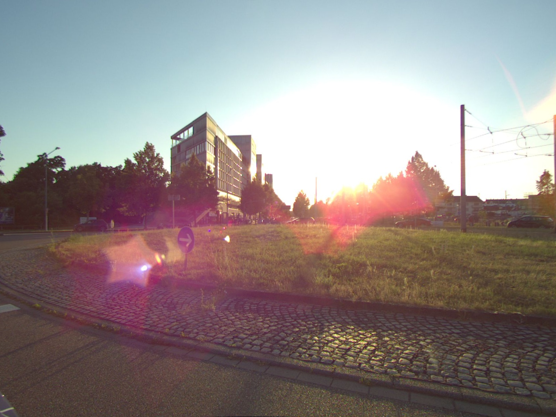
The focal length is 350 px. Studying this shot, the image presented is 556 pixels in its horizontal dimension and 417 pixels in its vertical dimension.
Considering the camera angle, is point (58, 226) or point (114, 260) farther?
point (58, 226)

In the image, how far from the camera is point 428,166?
74463 millimetres

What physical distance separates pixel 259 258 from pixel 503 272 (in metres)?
5.34

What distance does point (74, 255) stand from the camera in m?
10.9

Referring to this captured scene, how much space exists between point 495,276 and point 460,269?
2.12ft

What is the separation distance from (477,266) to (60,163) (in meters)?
85.8

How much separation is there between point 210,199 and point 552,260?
5367 cm

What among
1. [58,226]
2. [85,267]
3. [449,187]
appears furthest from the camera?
[449,187]

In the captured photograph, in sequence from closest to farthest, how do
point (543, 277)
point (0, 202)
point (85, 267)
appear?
point (543, 277) < point (85, 267) < point (0, 202)

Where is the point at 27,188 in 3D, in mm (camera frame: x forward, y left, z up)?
(62416, 47515, 3749)

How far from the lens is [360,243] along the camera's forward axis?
12421 millimetres

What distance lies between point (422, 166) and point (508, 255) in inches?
2684

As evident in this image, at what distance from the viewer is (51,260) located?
34.3ft

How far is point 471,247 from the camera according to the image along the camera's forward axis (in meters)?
11.5

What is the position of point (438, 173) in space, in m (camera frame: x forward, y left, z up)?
(71.62, -31.86, 6.80)

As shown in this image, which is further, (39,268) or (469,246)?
(469,246)

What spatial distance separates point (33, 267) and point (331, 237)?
11.5m

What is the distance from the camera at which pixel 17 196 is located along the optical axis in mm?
58158

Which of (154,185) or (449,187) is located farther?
(449,187)

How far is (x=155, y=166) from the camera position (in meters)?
56.8

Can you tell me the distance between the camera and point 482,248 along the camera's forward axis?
11147 mm

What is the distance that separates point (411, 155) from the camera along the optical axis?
74962mm

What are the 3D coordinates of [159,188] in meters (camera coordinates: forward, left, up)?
(50.81, 17.78, 2.85)
